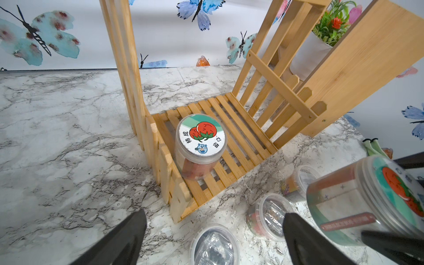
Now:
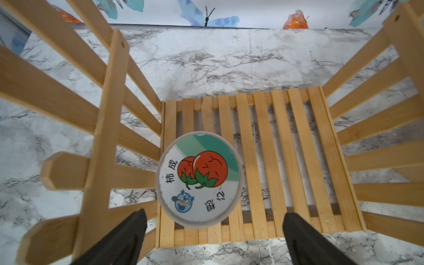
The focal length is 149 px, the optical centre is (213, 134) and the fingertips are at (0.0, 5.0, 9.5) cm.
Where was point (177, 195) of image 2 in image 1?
[197, 146]
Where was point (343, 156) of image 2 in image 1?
[255, 121]
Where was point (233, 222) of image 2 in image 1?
[221, 175]
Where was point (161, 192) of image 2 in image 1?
[187, 148]
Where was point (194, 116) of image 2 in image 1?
[165, 125]
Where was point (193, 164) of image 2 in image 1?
[197, 130]
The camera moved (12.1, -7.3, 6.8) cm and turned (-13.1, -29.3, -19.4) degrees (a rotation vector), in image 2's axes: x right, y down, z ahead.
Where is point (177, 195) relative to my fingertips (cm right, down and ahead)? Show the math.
Same point in image 1: (197, 146)
Lens distortion: small
With the camera's turn undone = (197, 146) rotated by (13.1, 29.3, 19.4) degrees = (279, 119)
Disparity in x = 279 - 177 = 102 px
Pixels from centre = 279 - 213 = 66 px
Depth = (focal length * move right - pixels from centre * move ahead) / disparity = (149 * 12.1 - 66 * 6.8) / 102 = (1802.9 - 448.8) / 102 = 1354.1 / 102 = 13.3 cm
Right of the camera: about -3.2 cm
Down from the camera: about 5.0 cm
Offset = (right, down, depth) - fingertips = (-3.2, 5.0, 13.3) - (0.0, 5.0, 9.5) = (-3.2, 0.0, 3.8) cm
Between the fingers? no
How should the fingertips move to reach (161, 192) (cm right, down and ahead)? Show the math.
Same point in image 1: (187, 148)
Lens distortion: small
With the camera's turn undone = (187, 148) rotated by (13.1, 29.3, 19.4) degrees = (267, 117)
Disparity in x = 267 - 161 = 106 px
Pixels from centre = 267 - 213 = 54 px
Depth = (focal length * move right - pixels from centre * move ahead) / disparity = (149 * 12.1 - 54 * 6.8) / 106 = (1802.9 - 367.2) / 106 = 1435.7 / 106 = 13.5 cm
Right of the camera: about -4.8 cm
Down from the camera: about 4.9 cm
Offset = (right, down, depth) - fingertips = (-4.8, 4.9, 13.5) - (0.0, 5.0, 9.5) = (-4.8, -0.1, 4.0) cm
Between the fingers? no
